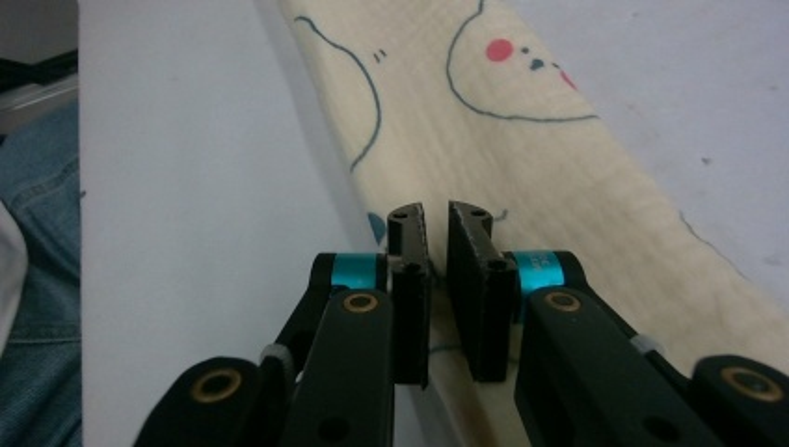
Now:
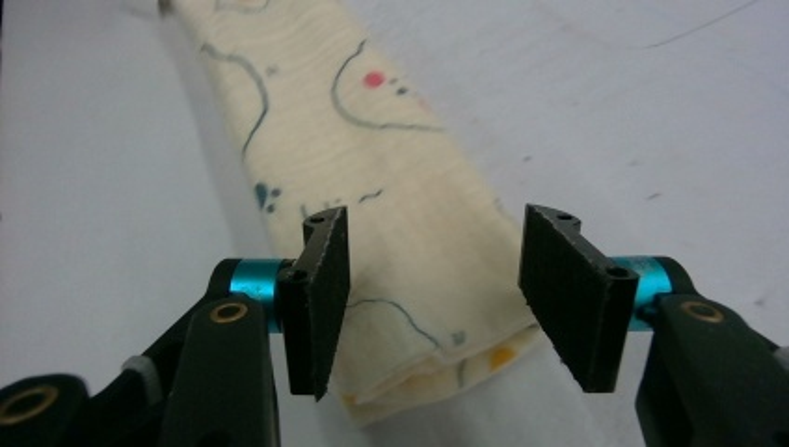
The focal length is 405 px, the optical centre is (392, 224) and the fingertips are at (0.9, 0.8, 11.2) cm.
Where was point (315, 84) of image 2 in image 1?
[424, 59]
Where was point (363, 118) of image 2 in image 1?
[486, 104]
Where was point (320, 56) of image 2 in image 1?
[431, 20]
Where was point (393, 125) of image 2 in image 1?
[525, 113]
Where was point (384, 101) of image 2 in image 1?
[512, 80]
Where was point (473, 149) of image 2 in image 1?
[631, 144]
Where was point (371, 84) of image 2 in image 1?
[495, 57]
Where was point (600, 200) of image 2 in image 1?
out of view
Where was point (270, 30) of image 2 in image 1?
out of view
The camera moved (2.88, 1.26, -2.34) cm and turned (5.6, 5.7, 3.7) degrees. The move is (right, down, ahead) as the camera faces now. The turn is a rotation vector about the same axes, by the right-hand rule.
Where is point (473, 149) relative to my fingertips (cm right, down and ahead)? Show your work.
Same point in image 1: (631, 144)
Lens distortion: small
With the camera's turn undone = (631, 144) rotated by (-5.6, -5.7, -3.7) degrees = (572, 174)
Disparity in x = 572 - 473 = 99 px
Pixels from centre = 572 - 392 = 180 px
Depth = (focal length * move right - pixels from centre * move ahead) / disparity = (405 * 2.88 - 180 * (-2.34)) / 99 = (1166.4 - (-421.2)) / 99 = 1587.6 / 99 = 16.0 cm
Right of the camera = (x - centre x) * depth / focal length = (473 - 392) * 16.0 / 405 = 3.2 cm
Down from the camera = (y - centre y) * depth / focal length = (149 - 224) * 16.0 / 405 = -3.0 cm
Offset = (right, down, depth) - fingertips = (3.2, -3.0, 16.0) - (0.9, 0.8, 11.2) = (2.3, -3.8, 4.8) cm
Between the fingers? no
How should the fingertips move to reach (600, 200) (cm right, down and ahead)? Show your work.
Same point in image 1: out of view, so can't triangulate
Depth: about 14.1 cm
Right of the camera = (x - centre x) * depth / focal length = (600 - 392) * 14.1 / 405 = 7.2 cm
Down from the camera = (y - centre y) * depth / focal length = (200 - 224) * 14.1 / 405 = -0.8 cm
Offset = (right, down, depth) - fingertips = (7.2, -0.8, 14.1) - (0.9, 0.8, 11.2) = (6.3, -1.6, 2.9) cm
Between the fingers? no
